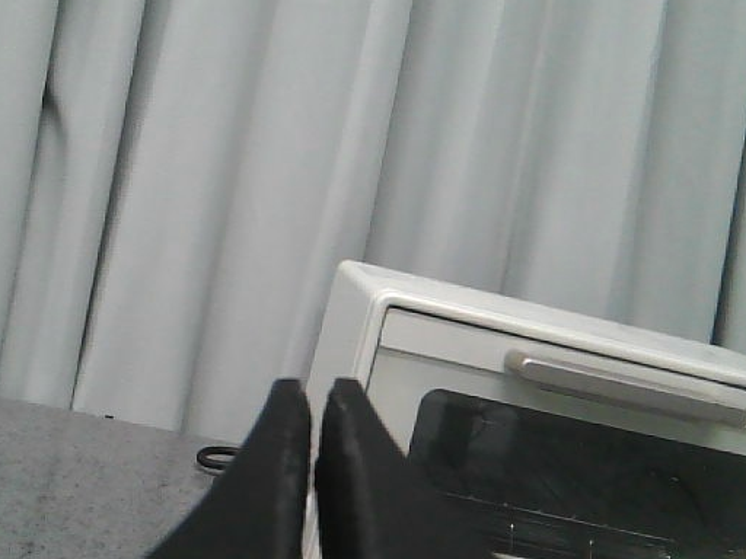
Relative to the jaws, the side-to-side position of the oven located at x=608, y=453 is 174 millimetres to the right.
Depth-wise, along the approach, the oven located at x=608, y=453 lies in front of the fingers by 254 millimetres.
